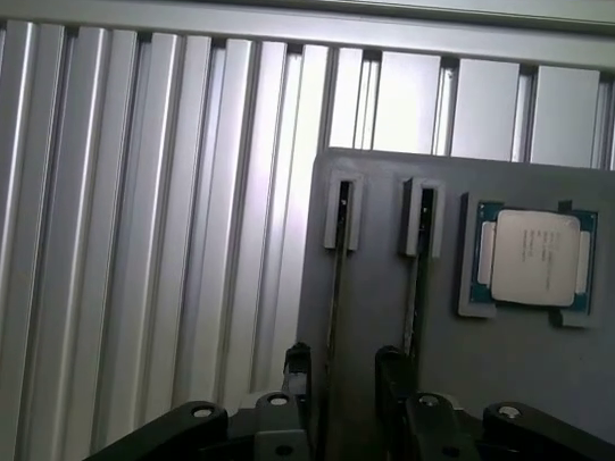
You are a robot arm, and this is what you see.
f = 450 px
<question>camera to point (298,384) longer than camera to the ram at (335,294)?</question>
<answer>no</answer>
<question>How far from the camera would you say point (284,169) is in inches?</question>
<answer>roughly 9.1 inches</answer>
<question>Say how far the ram at (335,294) is from point (537,187). [inches]</question>
<answer>roughly 4.3 inches</answer>
<question>Point (537,187) closer than 10 inches to the lens?</question>
<answer>yes</answer>
